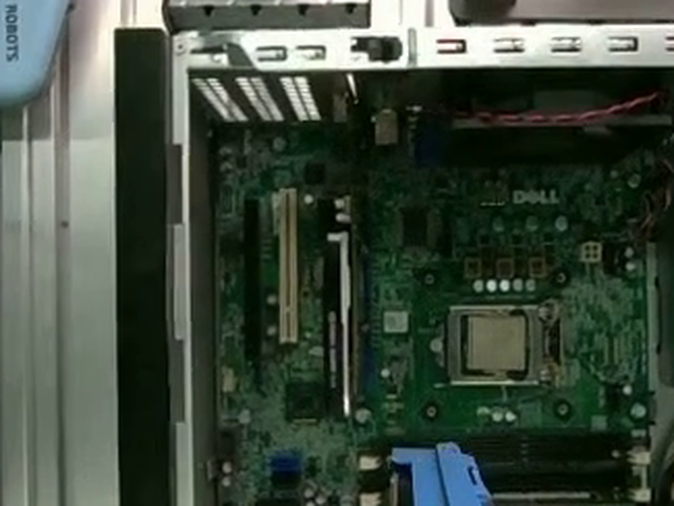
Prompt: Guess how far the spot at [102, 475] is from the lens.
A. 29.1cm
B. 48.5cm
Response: B

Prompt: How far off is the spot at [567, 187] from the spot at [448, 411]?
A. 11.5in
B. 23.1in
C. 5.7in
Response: C

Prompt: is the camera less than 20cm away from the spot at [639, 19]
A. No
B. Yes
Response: A

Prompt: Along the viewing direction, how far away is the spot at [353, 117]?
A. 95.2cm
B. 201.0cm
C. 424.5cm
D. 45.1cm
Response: D

